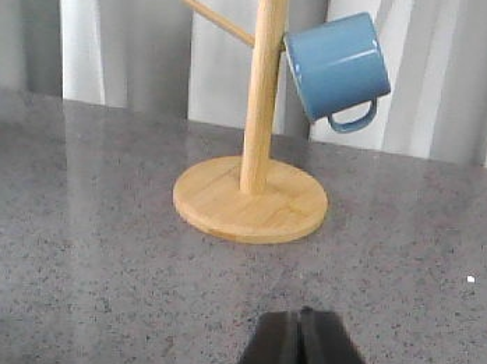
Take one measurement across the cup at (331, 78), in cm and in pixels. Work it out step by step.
True size ≈ 6.7 cm
Edges: (298, 88), (384, 64)
Size in the image = √((384 − 298)² + (88 − 64)²) = 89 px
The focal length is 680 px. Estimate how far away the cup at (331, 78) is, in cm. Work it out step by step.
Distance = focal length × true size ÷ size in the image = 680 × 6.7 ÷ 89 = 51.2 cm
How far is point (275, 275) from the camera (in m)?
0.50
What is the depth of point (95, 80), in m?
0.72
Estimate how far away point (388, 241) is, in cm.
55.9
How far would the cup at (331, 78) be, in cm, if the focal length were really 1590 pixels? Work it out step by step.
Distance = focal length × true size ÷ size in the image = 1590 × 6.7 ÷ 89 = 119.7 cm
